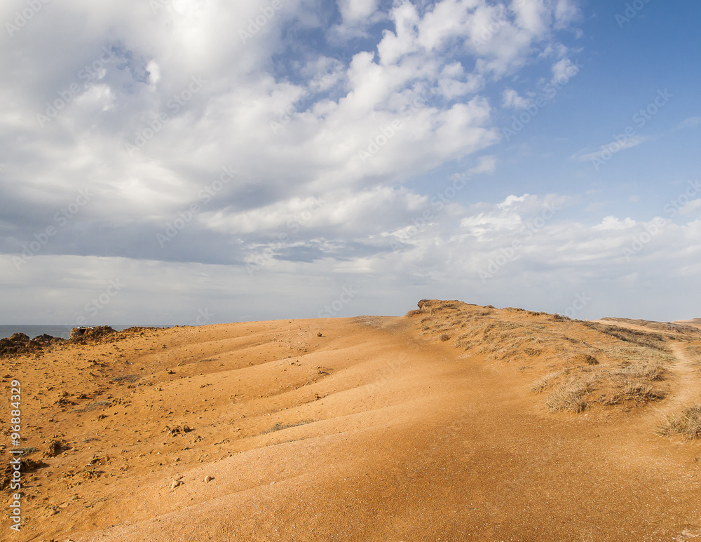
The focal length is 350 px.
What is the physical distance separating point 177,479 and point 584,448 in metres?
8.58

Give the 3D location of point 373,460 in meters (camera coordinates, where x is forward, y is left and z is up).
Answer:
(7.12, -0.47, -3.81)

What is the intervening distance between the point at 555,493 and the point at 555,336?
1286 centimetres

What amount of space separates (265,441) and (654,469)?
8811 millimetres

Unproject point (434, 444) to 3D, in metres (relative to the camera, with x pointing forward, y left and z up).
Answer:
(7.61, -1.82, -3.74)

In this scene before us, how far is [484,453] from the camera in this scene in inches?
278

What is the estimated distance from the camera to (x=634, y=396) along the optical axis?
8477mm

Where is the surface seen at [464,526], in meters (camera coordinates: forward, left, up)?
(5.05, -1.63, -3.65)

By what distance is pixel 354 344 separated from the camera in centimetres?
2445

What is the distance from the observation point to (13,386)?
15.5 metres

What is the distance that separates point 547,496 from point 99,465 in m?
11.1

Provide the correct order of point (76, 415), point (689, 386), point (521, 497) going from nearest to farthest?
1. point (521, 497)
2. point (689, 386)
3. point (76, 415)

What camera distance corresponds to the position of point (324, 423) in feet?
35.7

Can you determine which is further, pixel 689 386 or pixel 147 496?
pixel 689 386

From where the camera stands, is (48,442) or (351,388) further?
(351,388)

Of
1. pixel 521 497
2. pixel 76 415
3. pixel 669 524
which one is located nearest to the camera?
pixel 669 524

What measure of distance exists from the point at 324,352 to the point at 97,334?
17.0 meters

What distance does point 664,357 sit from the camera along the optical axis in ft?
41.6

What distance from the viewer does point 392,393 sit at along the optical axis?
13.3 metres

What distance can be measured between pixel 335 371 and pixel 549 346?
997 cm

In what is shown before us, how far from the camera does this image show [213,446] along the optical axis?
10.7 meters

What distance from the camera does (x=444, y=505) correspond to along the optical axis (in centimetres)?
554
